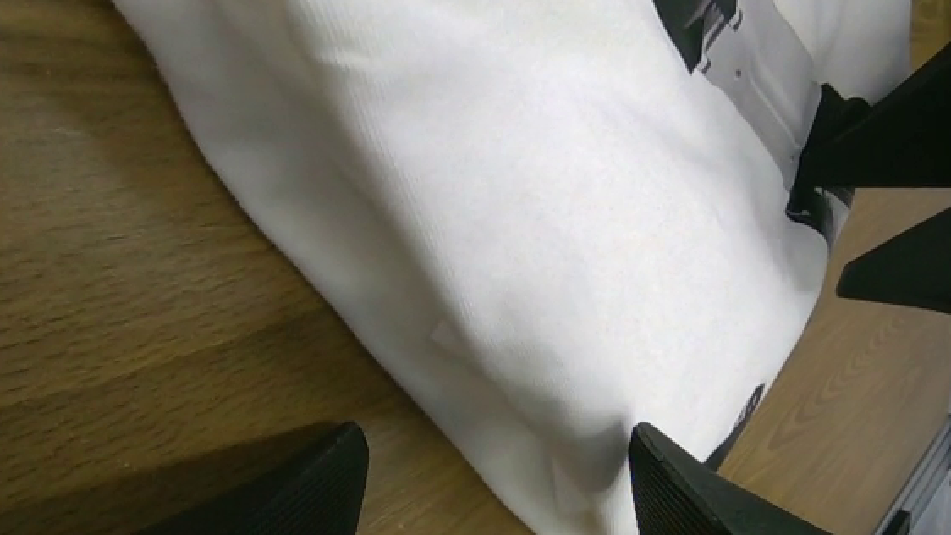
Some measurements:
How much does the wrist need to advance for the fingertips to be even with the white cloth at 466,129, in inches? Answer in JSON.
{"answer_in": 0.7}
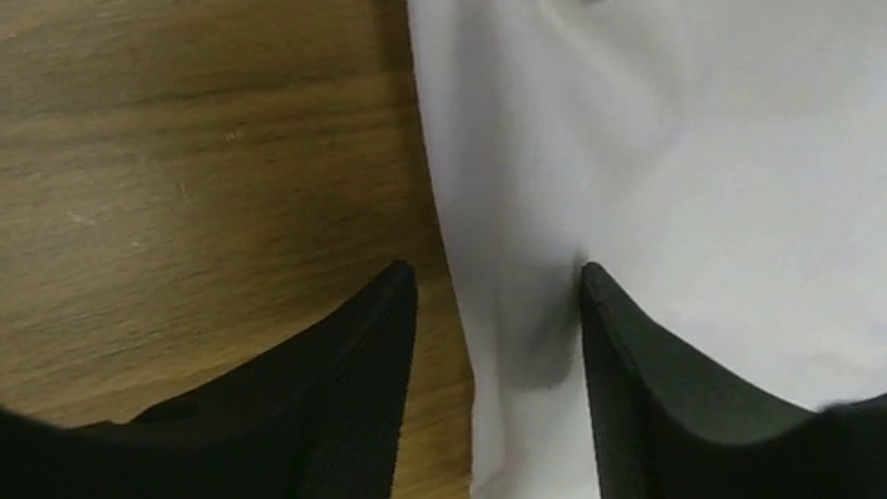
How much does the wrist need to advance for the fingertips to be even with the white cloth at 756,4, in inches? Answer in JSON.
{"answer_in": 1.5}
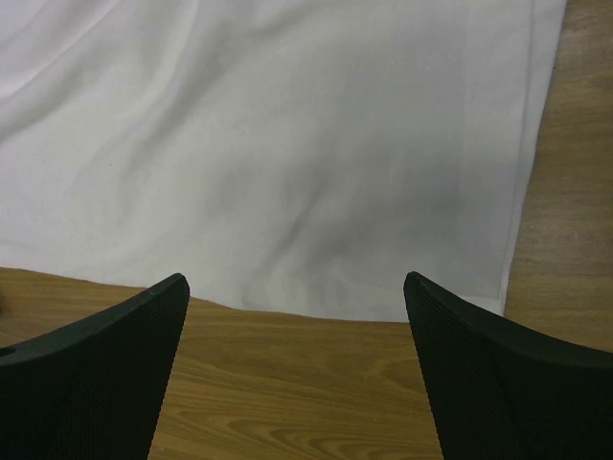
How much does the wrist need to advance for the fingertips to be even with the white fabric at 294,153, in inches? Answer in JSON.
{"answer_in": 2.6}
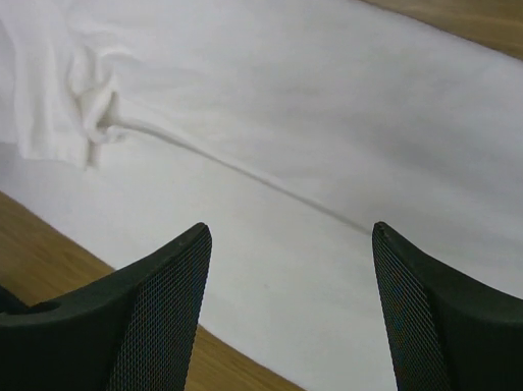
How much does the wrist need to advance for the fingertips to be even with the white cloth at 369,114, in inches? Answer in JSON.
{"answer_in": 2.7}
